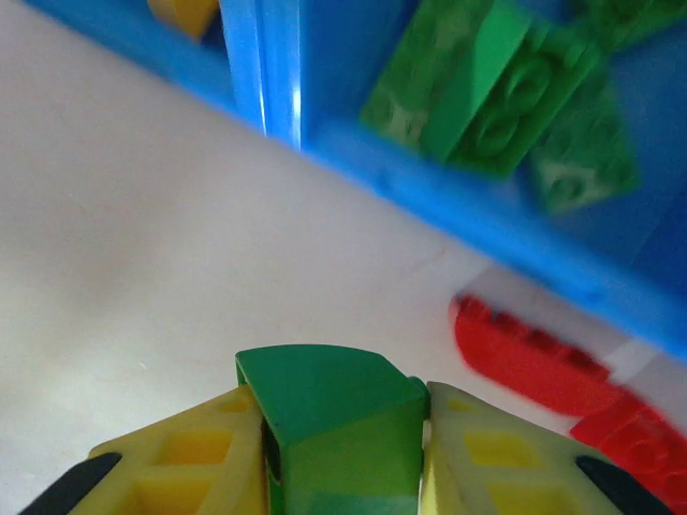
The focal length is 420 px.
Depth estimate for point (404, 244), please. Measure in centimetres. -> 18.8 cm
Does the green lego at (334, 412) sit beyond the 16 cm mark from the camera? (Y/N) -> N
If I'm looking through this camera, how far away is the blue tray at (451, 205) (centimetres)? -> 13.2 cm
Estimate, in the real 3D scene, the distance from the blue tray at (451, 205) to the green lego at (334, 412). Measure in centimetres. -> 8.0 cm
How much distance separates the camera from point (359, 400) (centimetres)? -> 7.8 cm
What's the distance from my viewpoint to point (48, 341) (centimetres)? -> 22.7 cm
